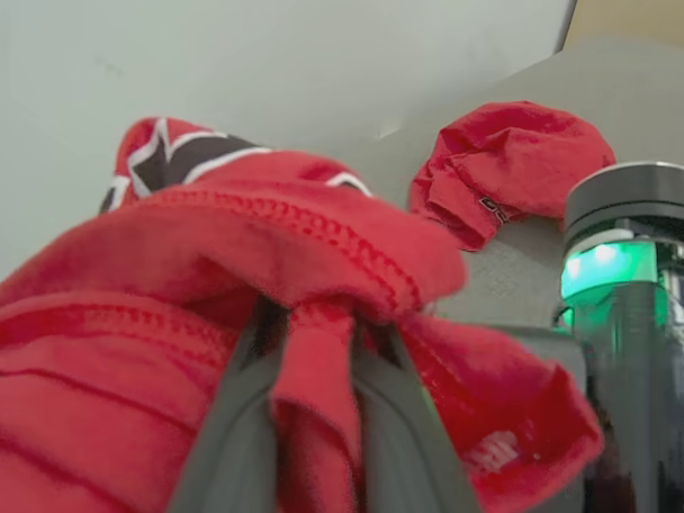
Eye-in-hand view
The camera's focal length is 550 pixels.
What's the z-distance of the spot at pixel 541,8 from the camera?
Around 144.0 cm.
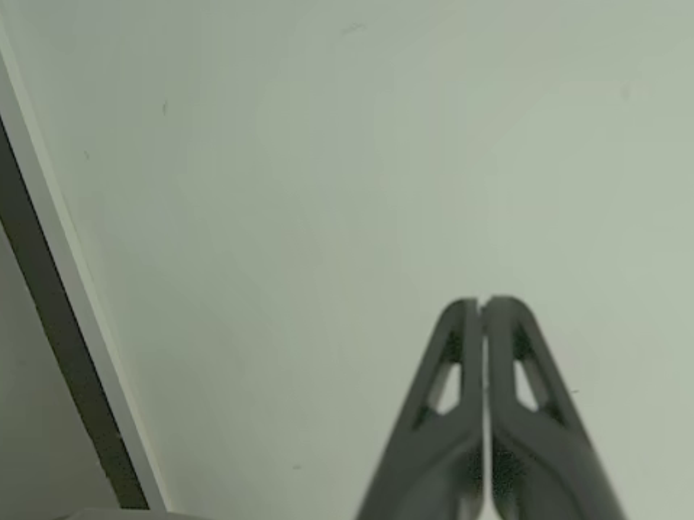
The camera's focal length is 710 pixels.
What's the z-distance of the spot at pixel 672,348 from the camera?
Around 73.5 cm.
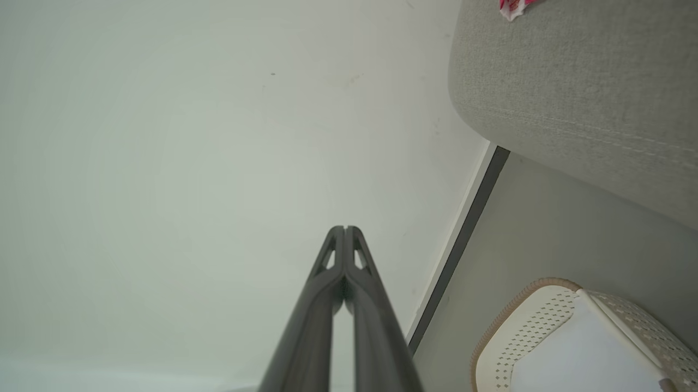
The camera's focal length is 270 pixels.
What's the z-distance of the spot at pixel 122,333 from the camera?
Around 83.0 cm.
